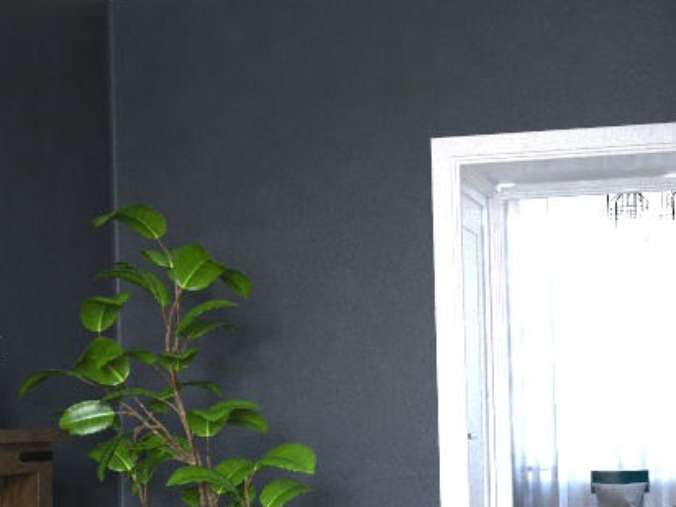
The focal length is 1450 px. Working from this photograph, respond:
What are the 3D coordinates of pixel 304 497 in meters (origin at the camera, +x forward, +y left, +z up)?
(5.83, 0.14, -0.98)

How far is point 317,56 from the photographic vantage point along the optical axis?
6.01 meters

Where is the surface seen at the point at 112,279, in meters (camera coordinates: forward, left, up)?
(6.15, 0.92, -0.12)

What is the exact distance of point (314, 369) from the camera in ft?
19.3

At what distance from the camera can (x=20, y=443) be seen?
4.50m

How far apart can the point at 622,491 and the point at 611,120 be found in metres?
4.60

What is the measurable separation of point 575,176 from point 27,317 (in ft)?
8.01

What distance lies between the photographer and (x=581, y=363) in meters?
10.1

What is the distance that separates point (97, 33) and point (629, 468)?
209 inches

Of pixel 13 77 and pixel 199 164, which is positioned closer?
pixel 13 77

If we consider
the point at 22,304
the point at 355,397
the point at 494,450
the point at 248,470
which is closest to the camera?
the point at 248,470

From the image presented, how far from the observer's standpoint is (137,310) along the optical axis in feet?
20.1

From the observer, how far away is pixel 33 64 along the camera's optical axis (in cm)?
566

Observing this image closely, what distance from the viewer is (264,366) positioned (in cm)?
594

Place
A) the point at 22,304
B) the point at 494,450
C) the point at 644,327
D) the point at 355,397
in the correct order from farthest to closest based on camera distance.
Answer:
the point at 644,327 > the point at 494,450 > the point at 355,397 > the point at 22,304

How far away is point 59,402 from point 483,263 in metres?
1.99

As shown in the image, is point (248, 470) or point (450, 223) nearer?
point (248, 470)

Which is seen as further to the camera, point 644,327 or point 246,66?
point 644,327

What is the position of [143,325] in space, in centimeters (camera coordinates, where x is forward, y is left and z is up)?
(611, 79, -30)

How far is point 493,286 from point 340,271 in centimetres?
101

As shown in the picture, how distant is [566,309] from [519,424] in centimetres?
88

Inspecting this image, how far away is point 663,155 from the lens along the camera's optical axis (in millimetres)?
5928

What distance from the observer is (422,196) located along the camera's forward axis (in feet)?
19.1
